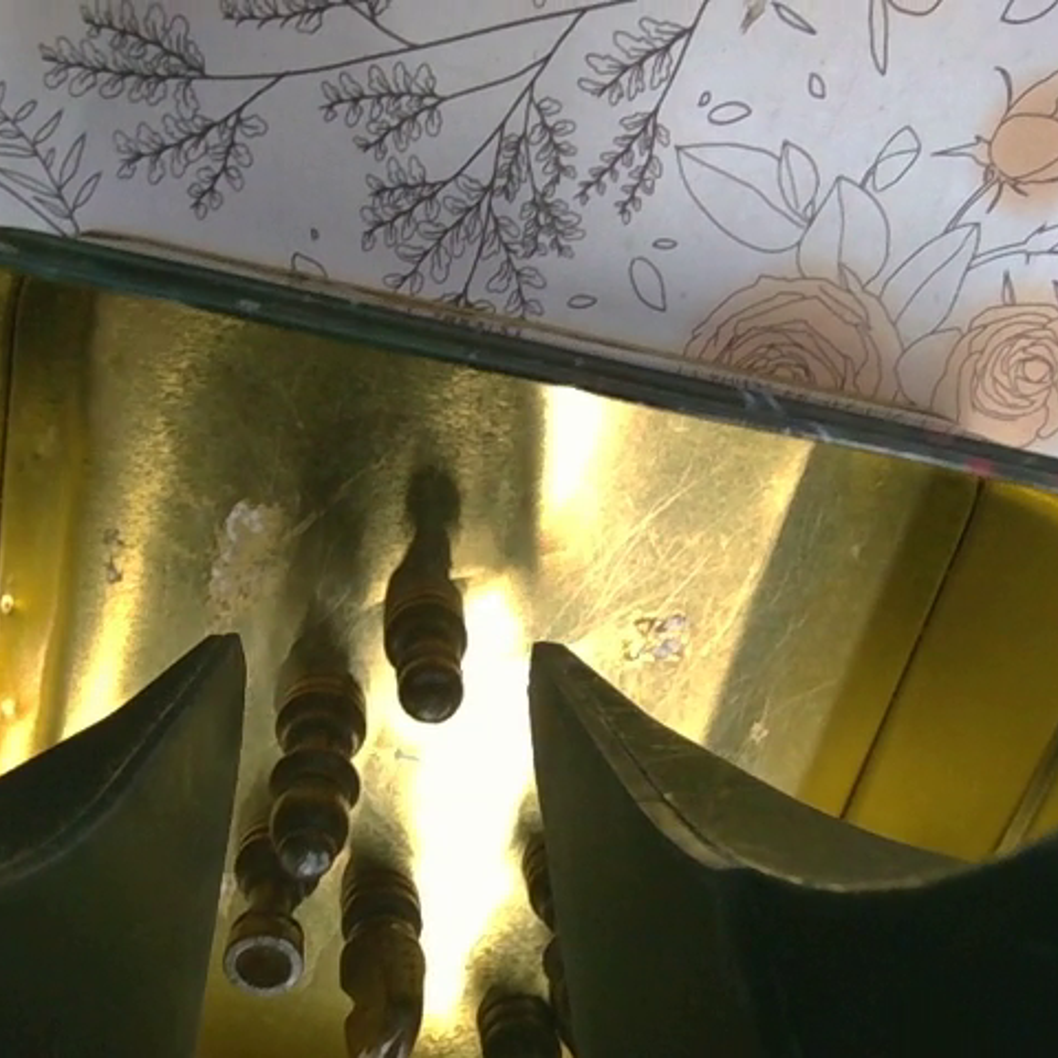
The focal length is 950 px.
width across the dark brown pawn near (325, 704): 1.4 centimetres
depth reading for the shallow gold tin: 17.3 centimetres
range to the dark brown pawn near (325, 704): 16.8 centimetres
